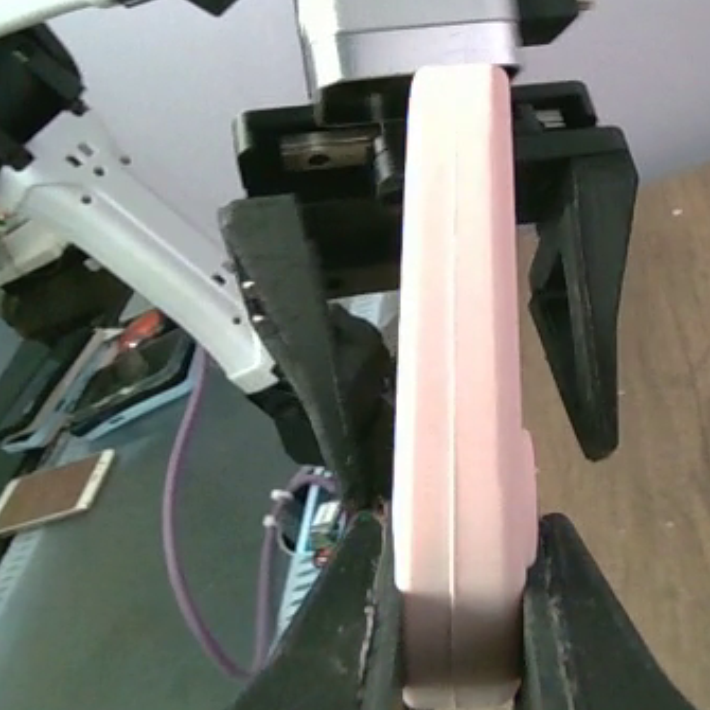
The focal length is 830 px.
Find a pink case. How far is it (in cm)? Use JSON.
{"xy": [465, 490], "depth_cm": 7.7}
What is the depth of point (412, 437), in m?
0.079
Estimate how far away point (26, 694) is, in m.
0.642
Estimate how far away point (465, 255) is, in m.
0.086
